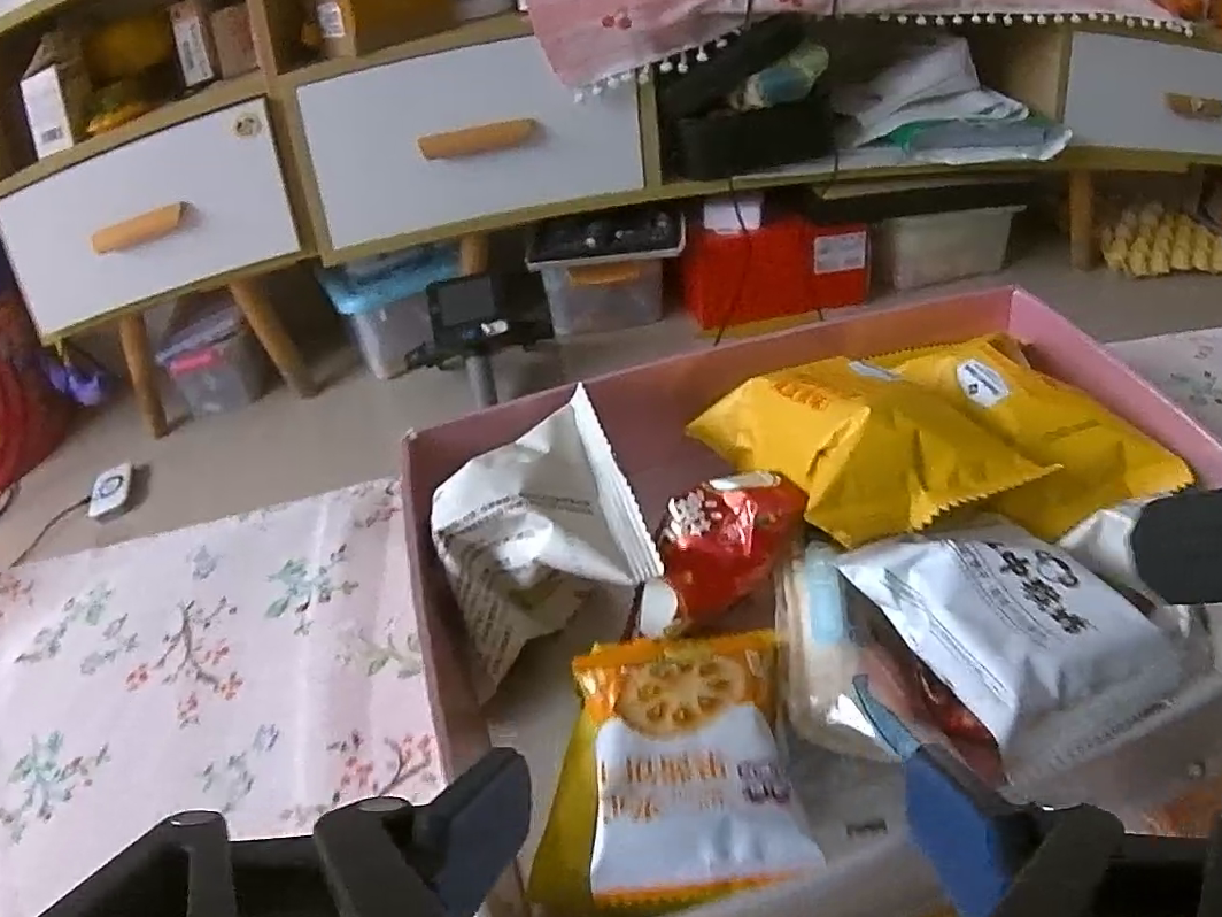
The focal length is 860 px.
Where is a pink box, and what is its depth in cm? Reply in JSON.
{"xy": [425, 590], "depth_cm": 22.5}
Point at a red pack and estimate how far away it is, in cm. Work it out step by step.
Position in the image: (728, 545)
Edge pixels: (656, 540), (773, 572)
Size in pixels = sqrt((773 - 656)^2 + (572 - 540)^2) = 121 px
Actual size ≈ 3.4 cm
Depth = focal length * actual size / size in pixels = 860 * 3.4 / 121 = 24.2 cm
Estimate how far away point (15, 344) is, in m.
0.837
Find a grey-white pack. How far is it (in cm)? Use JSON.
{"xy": [521, 545], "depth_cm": 23.7}
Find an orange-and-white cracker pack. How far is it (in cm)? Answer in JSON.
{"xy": [695, 775], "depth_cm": 18.4}
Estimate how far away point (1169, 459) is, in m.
0.255
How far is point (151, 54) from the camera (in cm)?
72.2
